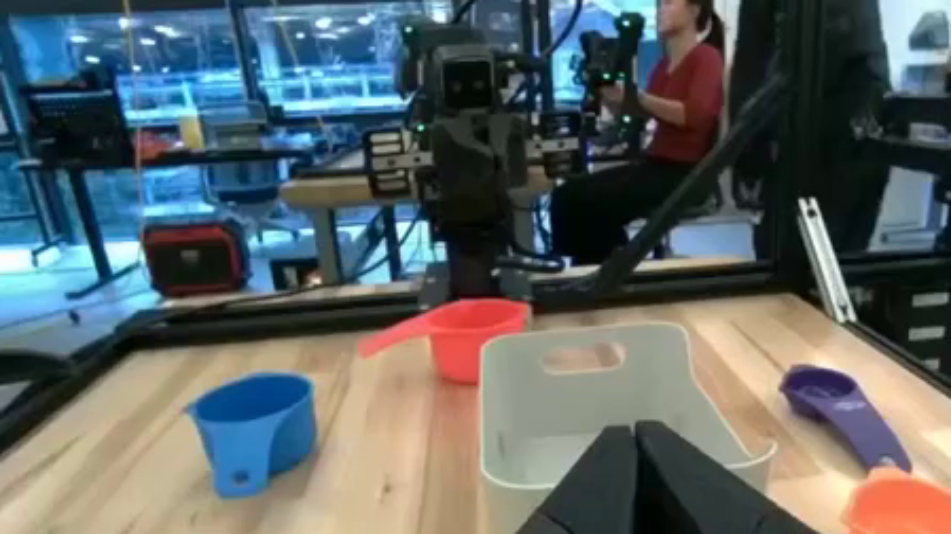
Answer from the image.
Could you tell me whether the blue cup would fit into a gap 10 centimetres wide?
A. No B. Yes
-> B.
